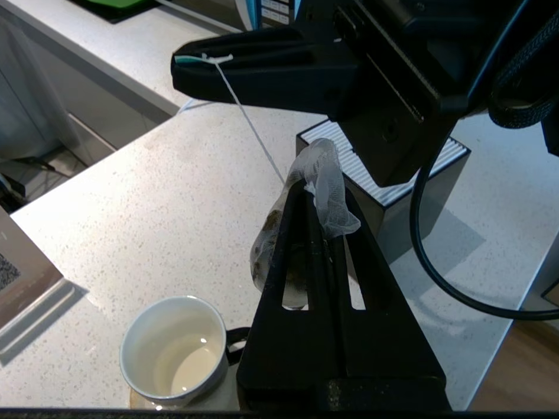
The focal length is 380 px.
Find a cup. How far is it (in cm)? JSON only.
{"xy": [174, 347], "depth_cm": 36.4}
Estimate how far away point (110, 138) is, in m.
1.146
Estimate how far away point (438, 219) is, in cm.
53.5
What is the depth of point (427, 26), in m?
0.141
